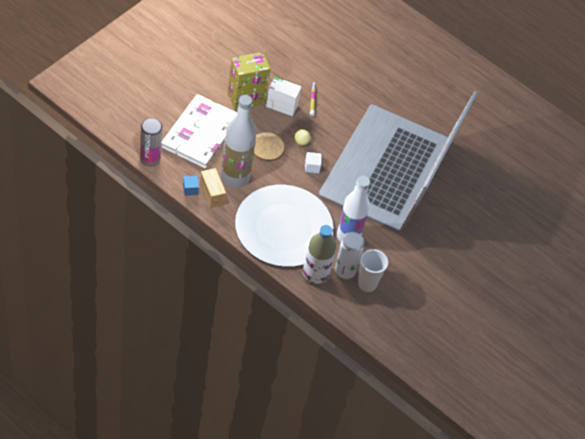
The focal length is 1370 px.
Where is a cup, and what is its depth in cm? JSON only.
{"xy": [371, 269], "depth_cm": 332.8}
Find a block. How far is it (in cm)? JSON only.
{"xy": [213, 187], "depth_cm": 338.7}
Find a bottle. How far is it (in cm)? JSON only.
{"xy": [355, 209], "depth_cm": 328.1}
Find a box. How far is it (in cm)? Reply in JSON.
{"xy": [249, 79], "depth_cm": 351.4}
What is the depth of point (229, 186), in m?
3.459
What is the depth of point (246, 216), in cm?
340.1
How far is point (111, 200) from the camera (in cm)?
284.1
